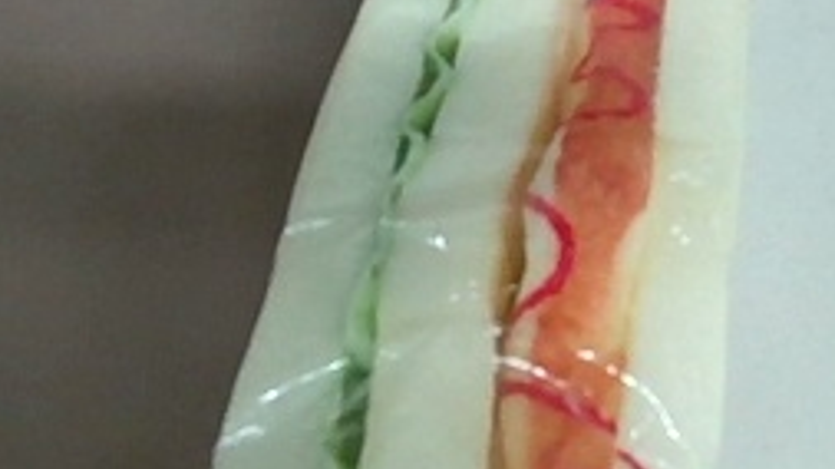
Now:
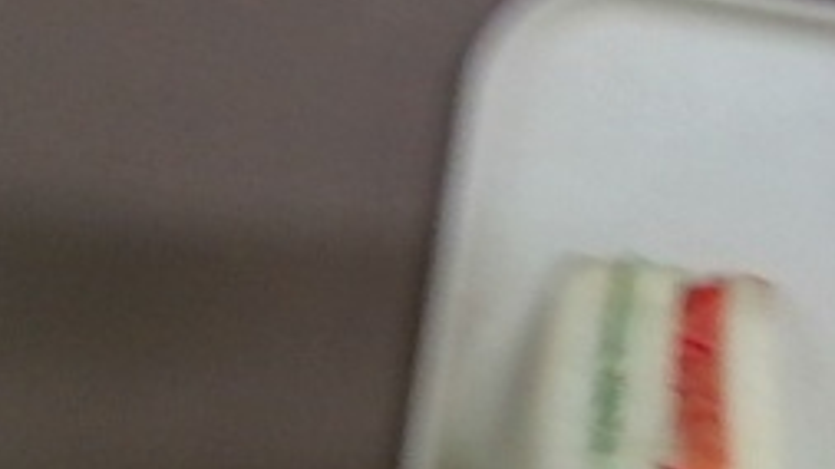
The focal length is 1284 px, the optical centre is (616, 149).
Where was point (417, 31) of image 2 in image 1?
out of view
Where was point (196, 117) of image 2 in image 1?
out of view
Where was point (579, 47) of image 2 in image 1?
out of view
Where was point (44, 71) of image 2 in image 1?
out of view
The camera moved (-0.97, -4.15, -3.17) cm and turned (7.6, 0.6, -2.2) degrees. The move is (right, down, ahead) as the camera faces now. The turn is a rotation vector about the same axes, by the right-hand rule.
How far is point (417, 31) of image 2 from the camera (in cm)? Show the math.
Match in image 1: out of view, so can't triangulate
Estimated depth ~ 29.9 cm
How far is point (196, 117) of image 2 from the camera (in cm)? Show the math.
Match in image 1: out of view, so can't triangulate
Estimated depth ~ 29.4 cm
